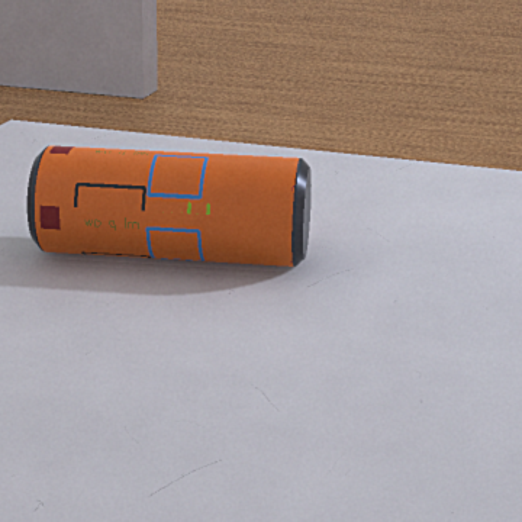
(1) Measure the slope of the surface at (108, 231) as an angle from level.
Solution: 76 degrees.
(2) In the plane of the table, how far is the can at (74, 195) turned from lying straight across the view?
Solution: 7 degrees.
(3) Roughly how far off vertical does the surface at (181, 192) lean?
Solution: 33 degrees.
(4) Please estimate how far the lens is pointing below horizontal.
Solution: 21 degrees.
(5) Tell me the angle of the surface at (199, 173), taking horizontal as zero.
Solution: 33 degrees.
